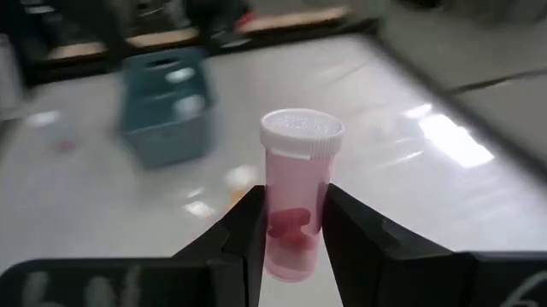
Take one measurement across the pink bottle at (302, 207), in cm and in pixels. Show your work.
Real size ≈ 6.0 cm
Opposite edges: (302, 108), (302, 280)
Size in pixels = 280 - 108 = 172 px
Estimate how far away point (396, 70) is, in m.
0.56
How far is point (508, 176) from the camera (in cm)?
36.1
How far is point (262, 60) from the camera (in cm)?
60.7
